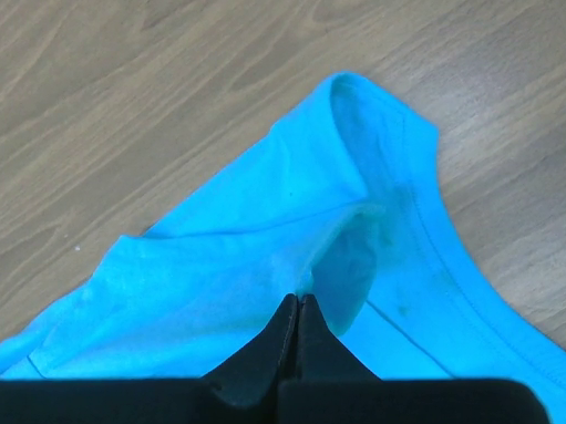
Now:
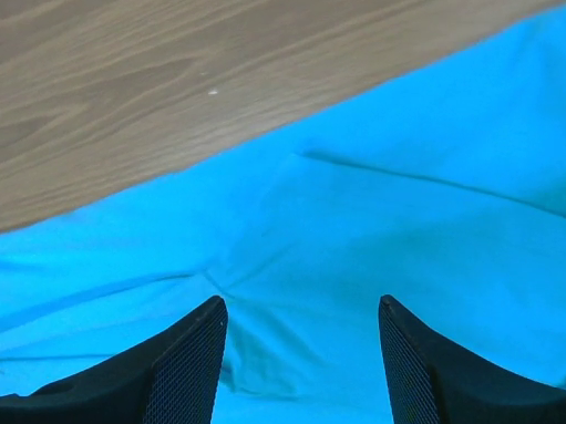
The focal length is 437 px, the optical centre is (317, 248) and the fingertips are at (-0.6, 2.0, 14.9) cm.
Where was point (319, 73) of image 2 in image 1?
[155, 213]
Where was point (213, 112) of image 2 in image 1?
[82, 264]
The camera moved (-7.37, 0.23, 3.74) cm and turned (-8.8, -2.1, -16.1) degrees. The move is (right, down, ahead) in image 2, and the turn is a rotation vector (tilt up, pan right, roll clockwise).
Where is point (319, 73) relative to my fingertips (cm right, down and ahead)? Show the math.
Match in image 1: (155, 213)
Lens distortion: small
Without the rotation = (155, 213) rotated by (8.8, 2.1, 16.1) degrees = (194, 103)
Disparity in x = 194 - 319 = -125 px
Pixels from centre = 194 - 317 = -123 px
Depth = (focal length * move right - pixels from centre * move ahead) / disparity = (437 * (-7.37) - (-123) * 3.74) / (-125) = (-3220.69 - (-460.02)) / (-125) = -2760.67 / (-125) = 22.1 cm
Right of the camera = (x - centre x) * depth / focal length = (319 - 317) * 22.1 / 437 = 0.1 cm
Down from the camera = (y - centre y) * depth / focal length = (73 - 248) * 22.1 / 437 = -8.9 cm
From the fingertips = (right, down, depth) - fingertips = (0.1, -8.9, 22.1) - (-0.6, 2.0, 14.9) = (0.7, -10.9, 7.2) cm
Between the fingers? no
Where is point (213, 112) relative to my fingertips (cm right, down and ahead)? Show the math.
Match in image 1: (82, 264)
Lens distortion: small
Without the rotation = (82, 264) rotated by (8.8, 2.1, 16.1) degrees = (112, 134)
Disparity in x = 112 - 213 = -101 px
Pixels from centre = 112 - 317 = -205 px
Depth = (focal length * move right - pixels from centre * move ahead) / disparity = (437 * (-7.37) - (-205) * 3.74) / (-101) = (-3220.69 - (-766.7)) / (-101) = -2453.99 / (-101) = 24.3 cm
Right of the camera = (x - centre x) * depth / focal length = (213 - 317) * 24.3 / 437 = -5.8 cm
Down from the camera = (y - centre y) * depth / focal length = (112 - 248) * 24.3 / 437 = -7.6 cm
From the fingertips = (right, down, depth) - fingertips = (-5.8, -7.6, 24.3) - (-0.6, 2.0, 14.9) = (-5.2, -9.6, 9.4) cm
Between the fingers? no
